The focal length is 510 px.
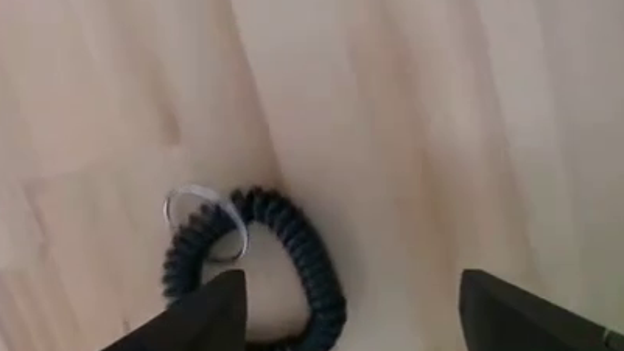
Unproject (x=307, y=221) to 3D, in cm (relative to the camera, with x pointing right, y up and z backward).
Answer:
(-0.1, -1.1, -12.1)

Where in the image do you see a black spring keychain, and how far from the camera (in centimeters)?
[315,274], 12.1 centimeters

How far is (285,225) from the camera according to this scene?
11.9 cm

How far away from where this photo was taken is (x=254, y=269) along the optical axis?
124mm

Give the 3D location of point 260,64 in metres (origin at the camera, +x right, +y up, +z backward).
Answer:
(-0.012, 0.025, -0.117)

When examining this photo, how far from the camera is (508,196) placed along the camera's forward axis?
0.12 meters

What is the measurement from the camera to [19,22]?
0.12 m

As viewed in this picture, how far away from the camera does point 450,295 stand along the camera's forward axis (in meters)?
0.12

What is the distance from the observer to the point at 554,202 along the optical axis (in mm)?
121

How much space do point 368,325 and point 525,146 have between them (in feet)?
0.19

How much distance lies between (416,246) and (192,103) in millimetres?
64

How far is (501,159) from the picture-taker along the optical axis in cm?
11.9

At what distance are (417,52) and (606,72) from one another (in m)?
0.04

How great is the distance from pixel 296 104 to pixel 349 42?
0.060 feet

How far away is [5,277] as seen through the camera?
126 mm
